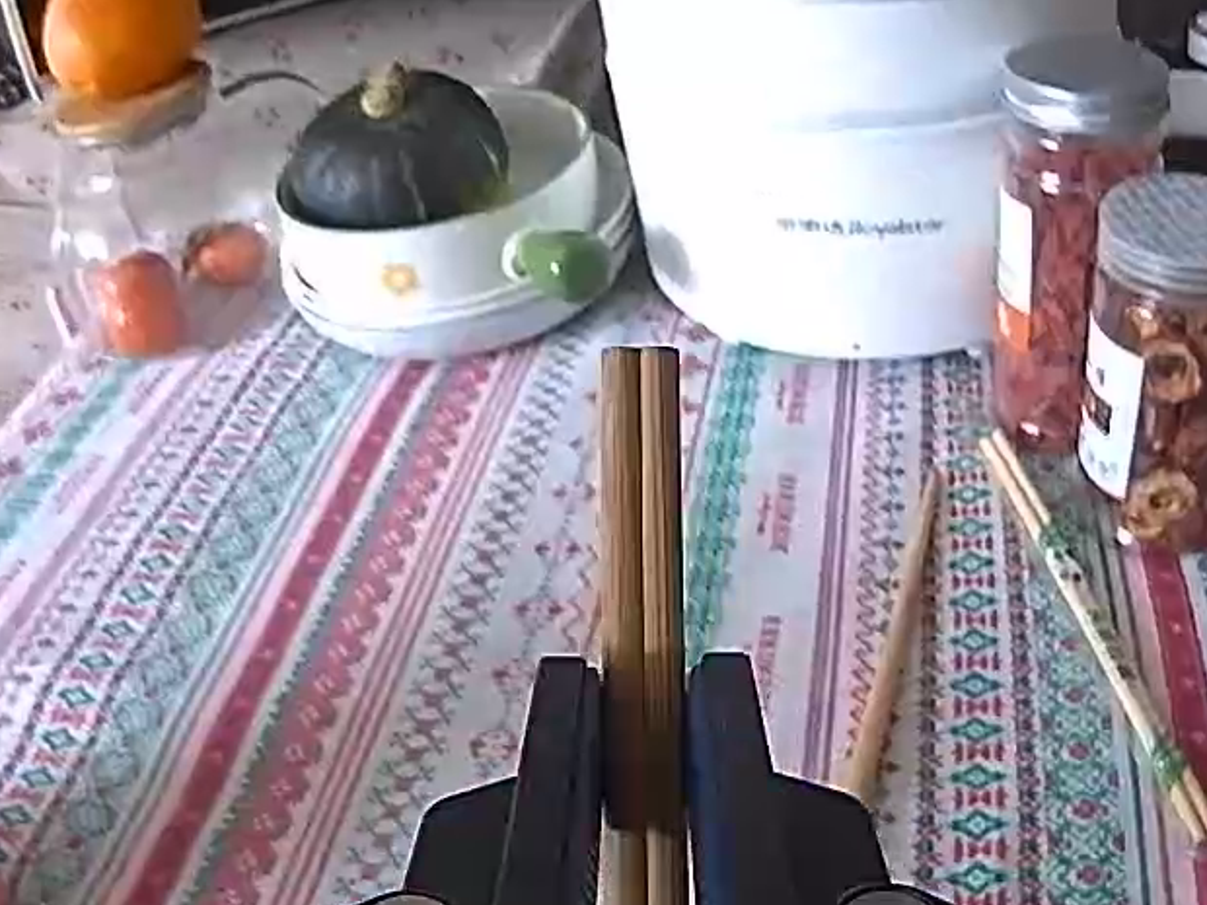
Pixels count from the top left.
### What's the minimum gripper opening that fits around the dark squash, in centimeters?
9.8 cm

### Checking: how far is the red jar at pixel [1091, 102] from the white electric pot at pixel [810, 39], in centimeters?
10.0 cm

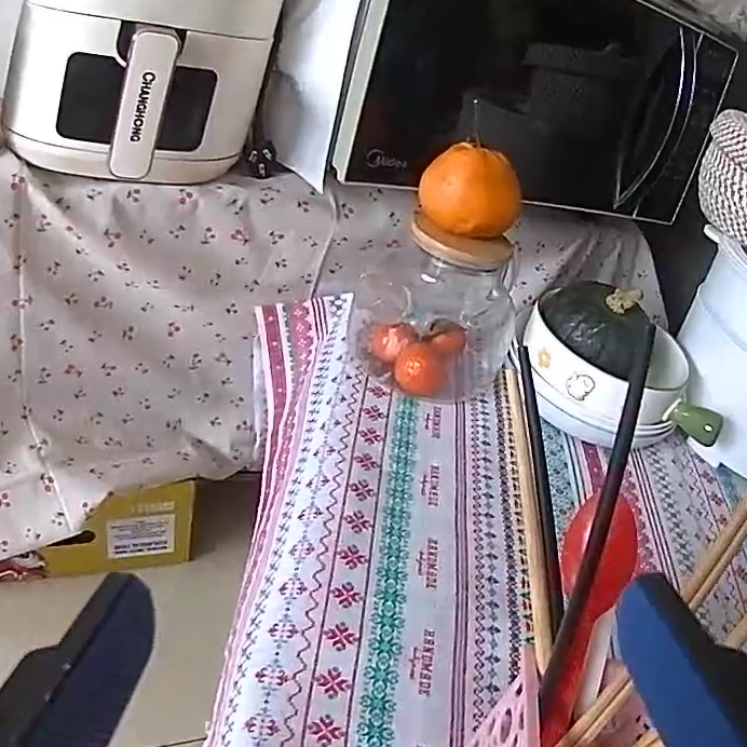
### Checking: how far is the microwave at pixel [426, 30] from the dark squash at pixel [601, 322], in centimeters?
27.8 cm

